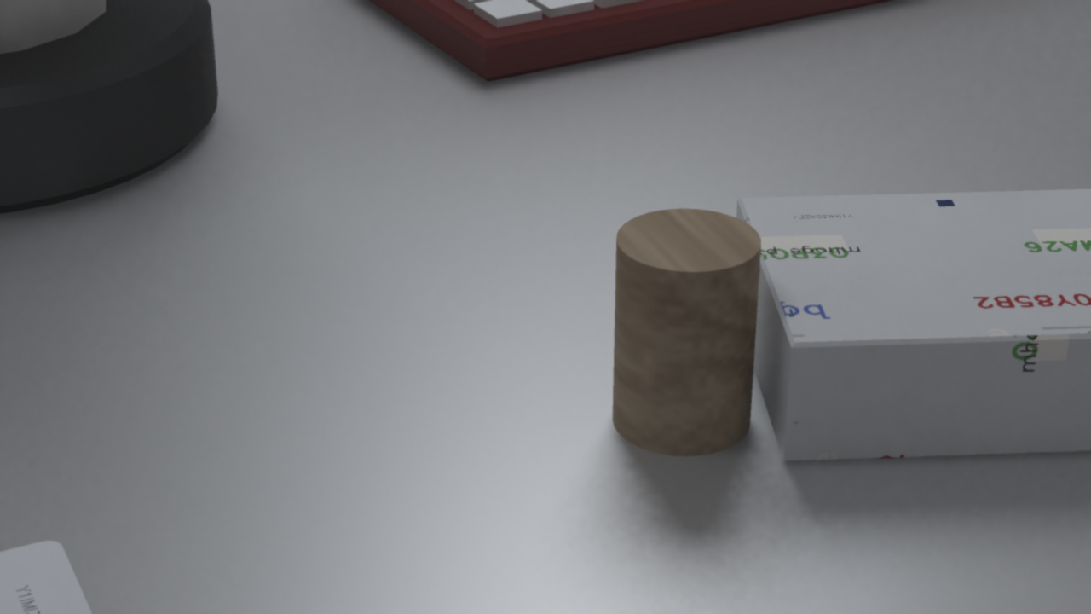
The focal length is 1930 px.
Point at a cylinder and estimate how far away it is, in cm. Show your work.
Position in the image: (684, 331)
Edge pixels: (681, 456), (689, 209)
Size in the image = √((689 − 681)² + (456 − 209)²) = 247 px
Actual size ≈ 5.2 cm
Distance from the camera = focal length × actual size / size in the image = 1930 × 5.2 / 247 = 40.6 cm
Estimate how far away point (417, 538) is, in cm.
38.1
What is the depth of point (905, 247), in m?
0.431
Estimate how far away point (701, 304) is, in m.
0.391
